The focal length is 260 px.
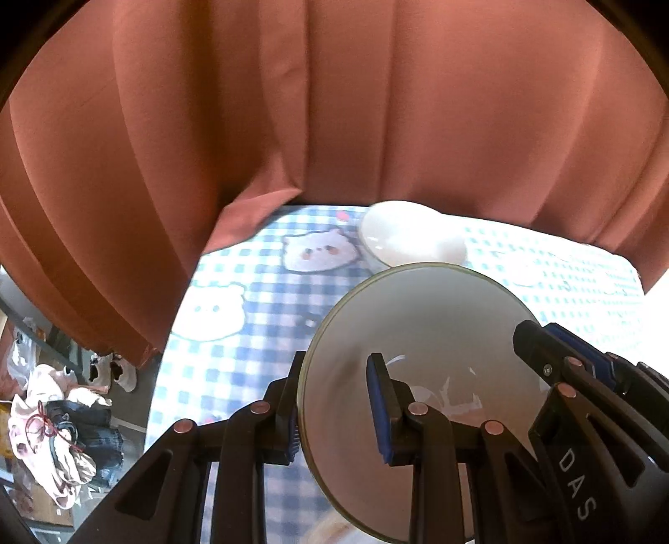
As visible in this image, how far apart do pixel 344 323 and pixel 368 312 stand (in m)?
0.01

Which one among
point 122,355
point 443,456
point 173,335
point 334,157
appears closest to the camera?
point 443,456

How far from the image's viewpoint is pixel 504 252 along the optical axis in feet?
1.21

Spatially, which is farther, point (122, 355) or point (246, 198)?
point (122, 355)

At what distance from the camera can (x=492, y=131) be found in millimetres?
267

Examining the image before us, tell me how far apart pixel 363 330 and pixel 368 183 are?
0.994ft

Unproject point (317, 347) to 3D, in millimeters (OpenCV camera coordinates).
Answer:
(-8, 22, 98)

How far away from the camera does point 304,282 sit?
30.9 centimetres

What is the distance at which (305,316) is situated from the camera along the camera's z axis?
0.921ft

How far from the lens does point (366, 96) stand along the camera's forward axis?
0.23 meters

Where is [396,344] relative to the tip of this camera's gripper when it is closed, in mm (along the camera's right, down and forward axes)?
(32, -7, 3)

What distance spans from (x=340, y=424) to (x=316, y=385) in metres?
0.03

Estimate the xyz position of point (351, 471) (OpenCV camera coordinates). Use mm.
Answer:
(6, 75, 89)

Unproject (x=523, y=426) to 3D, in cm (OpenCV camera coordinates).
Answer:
(9.6, 6.9, 9.4)

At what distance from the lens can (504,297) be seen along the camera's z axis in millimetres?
112

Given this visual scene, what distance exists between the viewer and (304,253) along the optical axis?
0.34 meters

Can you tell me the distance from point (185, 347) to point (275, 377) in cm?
11.2

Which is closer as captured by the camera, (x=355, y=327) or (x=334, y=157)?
(x=355, y=327)

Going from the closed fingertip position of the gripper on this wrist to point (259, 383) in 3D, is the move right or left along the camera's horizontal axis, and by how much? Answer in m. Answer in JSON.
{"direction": "left", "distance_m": 0.075}

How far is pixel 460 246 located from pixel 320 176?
213 mm

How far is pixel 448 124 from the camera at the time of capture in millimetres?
271

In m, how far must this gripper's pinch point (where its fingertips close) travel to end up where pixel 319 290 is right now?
0.18

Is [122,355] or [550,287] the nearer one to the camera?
[550,287]

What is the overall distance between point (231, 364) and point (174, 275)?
29.1cm

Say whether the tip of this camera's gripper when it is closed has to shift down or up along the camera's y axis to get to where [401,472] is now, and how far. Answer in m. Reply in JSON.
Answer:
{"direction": "down", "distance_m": 0.056}

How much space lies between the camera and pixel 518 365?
4.26 inches

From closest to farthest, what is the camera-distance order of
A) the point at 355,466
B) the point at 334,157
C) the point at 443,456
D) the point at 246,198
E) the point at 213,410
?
the point at 443,456, the point at 355,466, the point at 213,410, the point at 334,157, the point at 246,198
